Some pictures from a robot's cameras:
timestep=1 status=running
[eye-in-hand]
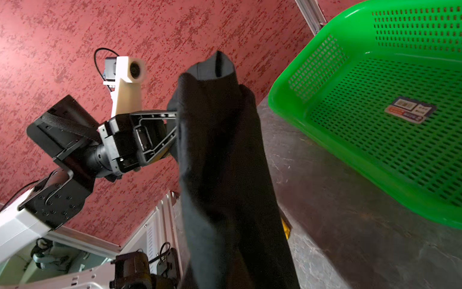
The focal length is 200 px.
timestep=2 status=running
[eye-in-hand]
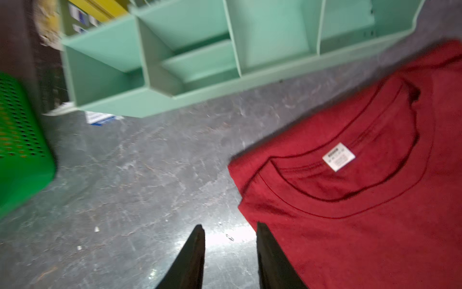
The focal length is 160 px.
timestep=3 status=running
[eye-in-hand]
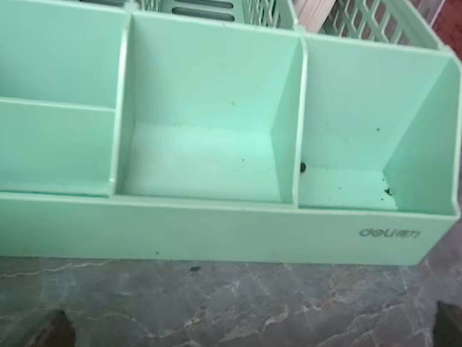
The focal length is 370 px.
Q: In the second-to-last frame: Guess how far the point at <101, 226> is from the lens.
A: About 26.4 centimetres from the camera.
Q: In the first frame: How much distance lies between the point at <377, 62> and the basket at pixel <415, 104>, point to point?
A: 13.4 centimetres
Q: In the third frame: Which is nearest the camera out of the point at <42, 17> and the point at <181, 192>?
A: It's the point at <42, 17>.
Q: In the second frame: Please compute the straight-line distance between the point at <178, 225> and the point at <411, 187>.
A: They're about 28.5 centimetres apart.
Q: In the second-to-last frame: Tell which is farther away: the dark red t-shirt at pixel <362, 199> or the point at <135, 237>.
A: the point at <135, 237>
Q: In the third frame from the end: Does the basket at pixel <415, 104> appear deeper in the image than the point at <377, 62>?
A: nope
